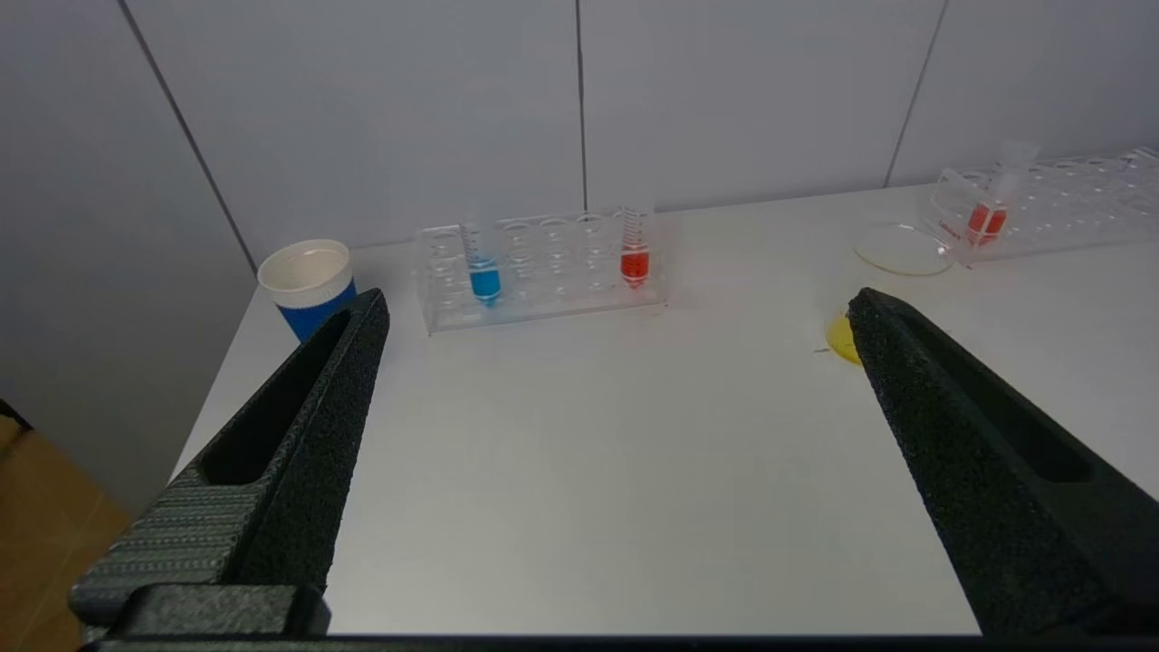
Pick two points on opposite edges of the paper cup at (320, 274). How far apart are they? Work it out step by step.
Actual size ≈ 7.6 cm
Edge pixels: (277, 305), (348, 255)
Size in the image = √((348 − 277)² + (305 − 255)²) = 87 px
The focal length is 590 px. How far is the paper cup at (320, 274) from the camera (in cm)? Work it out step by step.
Distance from the camera = focal length × actual size / size in the image = 590 × 7.6 / 87 = 51.5 cm
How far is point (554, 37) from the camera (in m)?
0.584
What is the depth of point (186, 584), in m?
0.061
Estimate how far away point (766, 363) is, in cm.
51.6
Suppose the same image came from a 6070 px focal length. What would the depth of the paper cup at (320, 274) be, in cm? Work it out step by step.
Distance from the camera = focal length × actual size / size in the image = 6070 × 7.6 / 87 = 530.3 cm
